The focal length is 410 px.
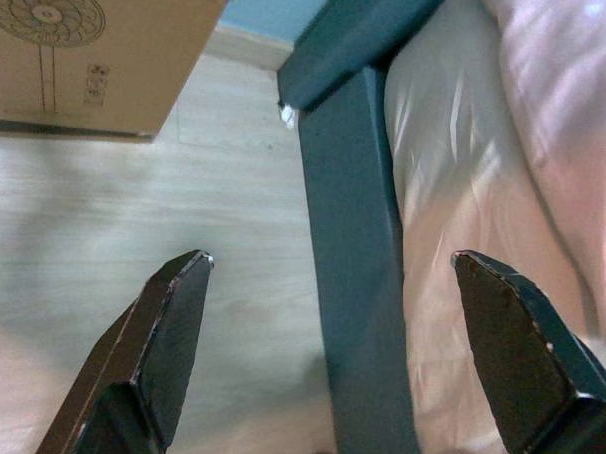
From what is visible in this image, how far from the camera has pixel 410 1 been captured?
535 millimetres

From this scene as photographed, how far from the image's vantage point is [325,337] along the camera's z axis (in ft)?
2.330

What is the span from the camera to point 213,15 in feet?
1.190

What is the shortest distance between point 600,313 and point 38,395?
0.582 m

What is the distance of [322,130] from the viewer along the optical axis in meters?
0.764

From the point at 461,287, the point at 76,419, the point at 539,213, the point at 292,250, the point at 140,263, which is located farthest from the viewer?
the point at 292,250

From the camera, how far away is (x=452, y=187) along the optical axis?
1.612 ft

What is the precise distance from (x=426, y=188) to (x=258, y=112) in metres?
0.405

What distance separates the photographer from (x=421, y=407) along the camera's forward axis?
0.487 m

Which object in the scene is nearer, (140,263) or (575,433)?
(575,433)

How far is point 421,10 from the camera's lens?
0.561 m

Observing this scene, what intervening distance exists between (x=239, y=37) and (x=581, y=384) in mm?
735

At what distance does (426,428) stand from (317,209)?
412 millimetres

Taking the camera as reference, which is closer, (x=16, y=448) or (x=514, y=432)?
(x=514, y=432)

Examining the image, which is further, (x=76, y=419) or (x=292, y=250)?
(x=292, y=250)

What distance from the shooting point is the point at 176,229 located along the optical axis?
2.065ft

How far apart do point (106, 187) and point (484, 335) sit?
1.985 feet

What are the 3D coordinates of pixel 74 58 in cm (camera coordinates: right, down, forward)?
(-22.0, -16.2, 39.0)

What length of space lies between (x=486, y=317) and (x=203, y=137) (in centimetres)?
67.9

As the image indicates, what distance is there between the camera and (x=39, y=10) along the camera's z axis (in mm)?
329

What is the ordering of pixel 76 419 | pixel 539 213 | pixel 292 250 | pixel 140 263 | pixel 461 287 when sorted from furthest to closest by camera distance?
pixel 292 250, pixel 140 263, pixel 539 213, pixel 461 287, pixel 76 419

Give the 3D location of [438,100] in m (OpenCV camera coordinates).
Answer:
(0.177, -0.166, 0.530)

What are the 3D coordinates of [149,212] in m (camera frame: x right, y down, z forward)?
(-0.232, -0.022, 0.617)
